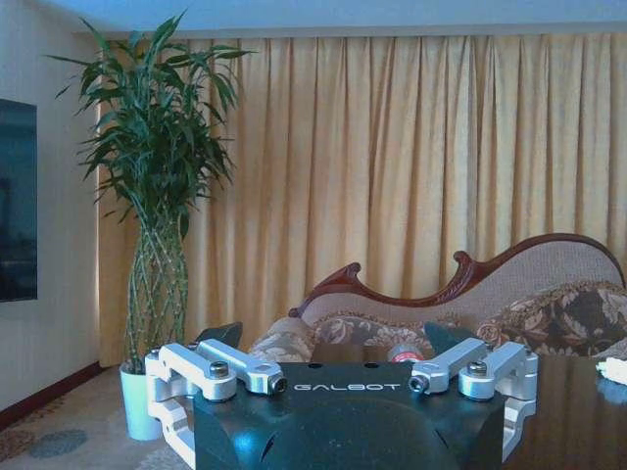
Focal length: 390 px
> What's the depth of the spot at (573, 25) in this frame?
Around 2.355 m.
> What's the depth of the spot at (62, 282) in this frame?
Around 2.423 m.
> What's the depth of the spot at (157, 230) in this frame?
Around 1.977 m.
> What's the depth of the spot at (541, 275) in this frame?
Around 1.922 m.
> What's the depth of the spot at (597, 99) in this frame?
Around 2.463 m.
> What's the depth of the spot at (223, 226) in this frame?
Around 2.659 m.
